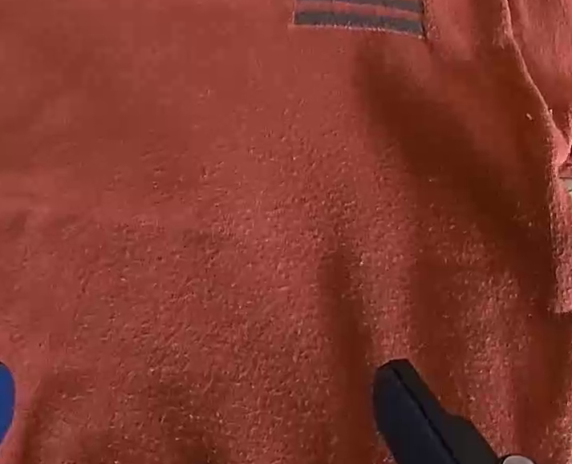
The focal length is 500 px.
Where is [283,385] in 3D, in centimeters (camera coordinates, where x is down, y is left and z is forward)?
(5.3, 0.0, 16.6)

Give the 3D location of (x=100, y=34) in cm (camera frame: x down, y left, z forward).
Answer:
(-9.9, 8.8, 21.7)

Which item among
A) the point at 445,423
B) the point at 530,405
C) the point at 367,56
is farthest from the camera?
the point at 367,56

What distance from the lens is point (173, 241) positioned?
0.609ft

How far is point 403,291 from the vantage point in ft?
0.573

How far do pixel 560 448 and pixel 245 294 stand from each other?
12.8cm

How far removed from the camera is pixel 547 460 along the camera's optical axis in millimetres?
134

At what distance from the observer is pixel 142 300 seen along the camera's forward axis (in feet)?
0.584

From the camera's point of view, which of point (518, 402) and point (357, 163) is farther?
point (357, 163)

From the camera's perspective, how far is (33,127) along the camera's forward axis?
0.658 ft

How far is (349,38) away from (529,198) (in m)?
0.110

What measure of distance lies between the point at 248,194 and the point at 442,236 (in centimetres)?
7.7

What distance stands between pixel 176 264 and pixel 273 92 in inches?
3.40

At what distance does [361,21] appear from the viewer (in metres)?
0.221

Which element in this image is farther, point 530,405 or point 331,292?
point 331,292

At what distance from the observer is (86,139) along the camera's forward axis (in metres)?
0.200

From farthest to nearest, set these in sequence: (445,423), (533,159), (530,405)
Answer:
1. (533,159)
2. (530,405)
3. (445,423)

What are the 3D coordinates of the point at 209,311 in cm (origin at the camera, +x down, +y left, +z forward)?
(2.9, 2.7, 17.7)

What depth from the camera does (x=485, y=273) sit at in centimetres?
17.0

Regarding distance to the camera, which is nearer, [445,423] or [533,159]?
[445,423]

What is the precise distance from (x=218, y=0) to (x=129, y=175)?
10.2 centimetres

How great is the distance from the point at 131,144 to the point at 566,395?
0.643ft

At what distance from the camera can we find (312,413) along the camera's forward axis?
0.528ft
